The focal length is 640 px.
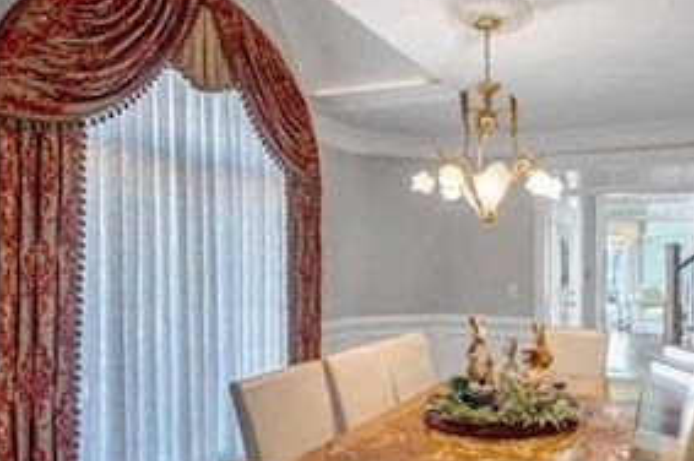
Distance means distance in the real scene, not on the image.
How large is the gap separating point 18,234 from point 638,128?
4181mm

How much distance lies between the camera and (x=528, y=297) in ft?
17.8

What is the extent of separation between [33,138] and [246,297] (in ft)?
5.16

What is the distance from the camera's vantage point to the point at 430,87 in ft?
14.2

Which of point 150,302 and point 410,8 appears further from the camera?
point 150,302

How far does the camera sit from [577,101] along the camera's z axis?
14.2 feet

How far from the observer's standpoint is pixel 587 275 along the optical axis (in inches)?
284

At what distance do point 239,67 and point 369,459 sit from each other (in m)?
2.47

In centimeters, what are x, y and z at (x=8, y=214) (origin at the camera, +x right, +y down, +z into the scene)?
(-127, -5, 286)

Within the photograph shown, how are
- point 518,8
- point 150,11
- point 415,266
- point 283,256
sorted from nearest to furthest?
1. point 518,8
2. point 150,11
3. point 283,256
4. point 415,266

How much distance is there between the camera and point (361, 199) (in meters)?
5.46

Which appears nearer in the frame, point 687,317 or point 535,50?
point 535,50

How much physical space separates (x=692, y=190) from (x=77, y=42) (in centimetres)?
598

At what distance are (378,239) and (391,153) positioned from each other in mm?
746

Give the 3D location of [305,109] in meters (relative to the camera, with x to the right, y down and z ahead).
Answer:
(-0.21, -0.77, 4.35)

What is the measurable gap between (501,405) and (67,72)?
2234mm

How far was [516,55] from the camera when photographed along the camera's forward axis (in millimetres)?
3438

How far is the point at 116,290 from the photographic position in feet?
11.2

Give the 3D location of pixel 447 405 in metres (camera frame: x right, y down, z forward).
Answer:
(0.40, 0.68, 2.41)

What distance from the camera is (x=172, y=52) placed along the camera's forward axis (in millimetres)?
3377

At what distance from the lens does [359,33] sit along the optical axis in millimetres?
4326

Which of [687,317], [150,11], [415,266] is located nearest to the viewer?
[150,11]

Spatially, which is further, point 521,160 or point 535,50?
point 535,50
